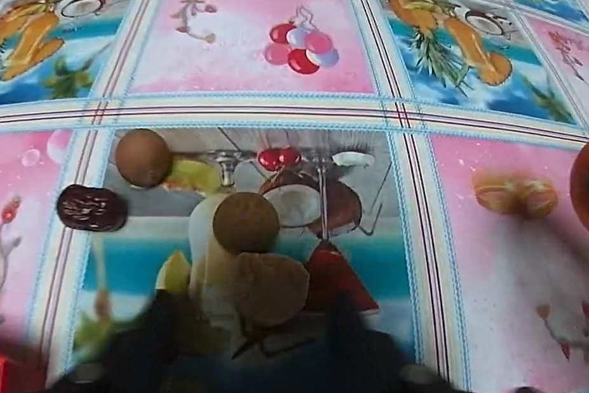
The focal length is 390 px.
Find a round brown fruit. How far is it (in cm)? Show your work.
Pixel: (143, 158)
Endpoints: (122, 137), (164, 179)
Size in pixels = √((164 − 122)² + (179 − 137)²) = 59 px
True size ≈ 2.3 cm
Depth = focal length × true size / size in pixels = 390 × 2.3 / 59 = 15.2 cm
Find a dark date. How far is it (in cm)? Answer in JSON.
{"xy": [82, 209], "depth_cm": 13.4}
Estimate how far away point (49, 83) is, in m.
0.19
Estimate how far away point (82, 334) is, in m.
0.13
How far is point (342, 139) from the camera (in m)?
0.17
